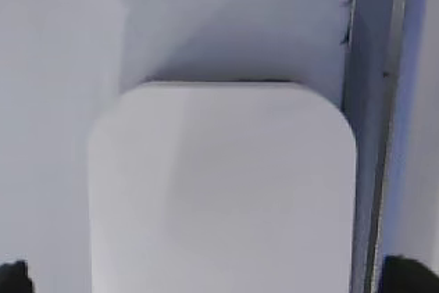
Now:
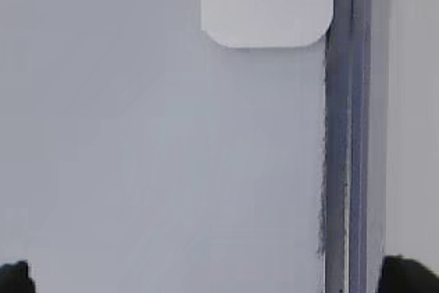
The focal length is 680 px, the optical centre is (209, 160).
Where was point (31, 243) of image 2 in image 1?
out of view
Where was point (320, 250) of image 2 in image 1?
out of view
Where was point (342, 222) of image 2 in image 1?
out of view
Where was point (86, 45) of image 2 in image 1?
out of view
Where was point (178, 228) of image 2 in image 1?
out of view
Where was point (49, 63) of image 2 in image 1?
out of view
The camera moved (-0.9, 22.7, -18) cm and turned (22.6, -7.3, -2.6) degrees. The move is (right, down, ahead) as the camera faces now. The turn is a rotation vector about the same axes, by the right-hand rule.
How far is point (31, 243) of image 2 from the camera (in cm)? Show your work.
Same point in image 1: out of view, so can't triangulate
Depth by eye ≈ 36.3 cm
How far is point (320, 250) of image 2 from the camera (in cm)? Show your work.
Same point in image 1: out of view, so can't triangulate
Depth by eye ≈ 33.3 cm
